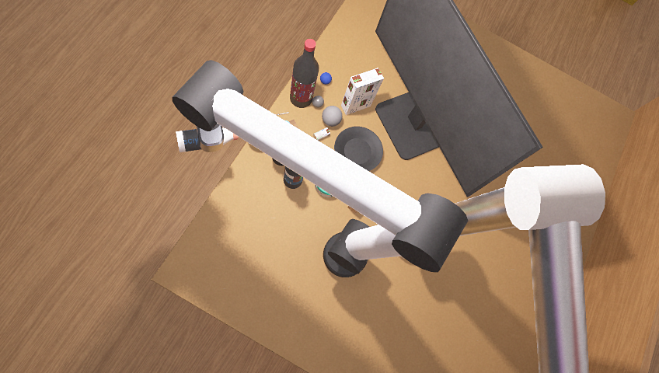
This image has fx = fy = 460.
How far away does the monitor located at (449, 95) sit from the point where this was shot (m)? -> 1.25
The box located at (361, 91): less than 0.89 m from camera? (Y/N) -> N
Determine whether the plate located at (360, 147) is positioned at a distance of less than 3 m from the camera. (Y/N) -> Y
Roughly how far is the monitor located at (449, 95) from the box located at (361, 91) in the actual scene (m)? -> 0.27
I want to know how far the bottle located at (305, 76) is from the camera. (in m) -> 1.33
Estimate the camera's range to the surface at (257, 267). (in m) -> 1.33
